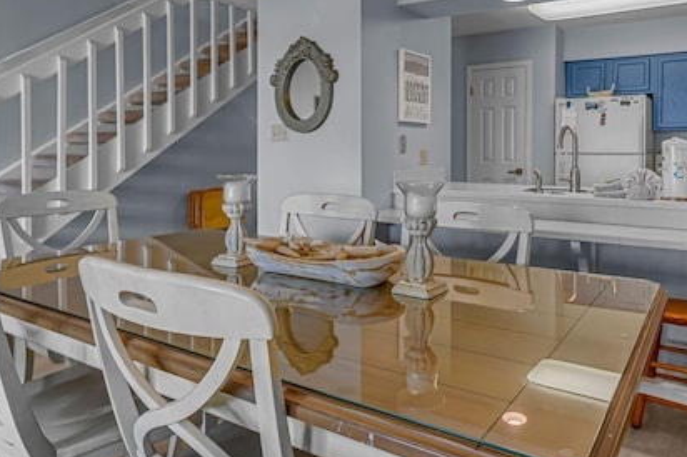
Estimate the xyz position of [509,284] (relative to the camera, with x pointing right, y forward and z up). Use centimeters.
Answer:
(47, 159, -16)

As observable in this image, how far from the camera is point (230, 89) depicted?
4973 millimetres

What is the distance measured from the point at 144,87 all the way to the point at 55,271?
8.79ft

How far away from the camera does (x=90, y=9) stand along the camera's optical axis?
185 inches

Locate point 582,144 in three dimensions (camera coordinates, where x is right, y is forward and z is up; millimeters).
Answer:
(2254, 5229, 793)

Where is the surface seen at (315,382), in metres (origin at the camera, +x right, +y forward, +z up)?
(-0.04, 0.96, -0.25)

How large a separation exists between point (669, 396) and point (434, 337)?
0.48m

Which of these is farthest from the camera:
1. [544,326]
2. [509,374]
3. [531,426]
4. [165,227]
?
[165,227]

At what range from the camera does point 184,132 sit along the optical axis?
4606 millimetres

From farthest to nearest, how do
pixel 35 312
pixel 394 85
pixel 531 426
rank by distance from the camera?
pixel 394 85
pixel 35 312
pixel 531 426

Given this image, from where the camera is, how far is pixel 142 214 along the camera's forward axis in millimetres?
4878

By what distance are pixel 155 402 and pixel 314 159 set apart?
267 centimetres

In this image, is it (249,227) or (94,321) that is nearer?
(94,321)

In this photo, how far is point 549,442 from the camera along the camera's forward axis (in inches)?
29.4

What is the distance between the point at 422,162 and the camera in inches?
155

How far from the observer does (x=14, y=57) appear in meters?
4.27

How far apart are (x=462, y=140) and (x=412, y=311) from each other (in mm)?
4849

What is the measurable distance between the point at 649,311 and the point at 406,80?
2626 mm

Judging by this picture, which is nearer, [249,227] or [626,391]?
[626,391]

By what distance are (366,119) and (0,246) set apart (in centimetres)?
194

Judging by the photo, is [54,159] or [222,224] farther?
[222,224]

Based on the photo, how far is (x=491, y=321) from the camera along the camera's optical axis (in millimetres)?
1267

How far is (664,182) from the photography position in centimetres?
289
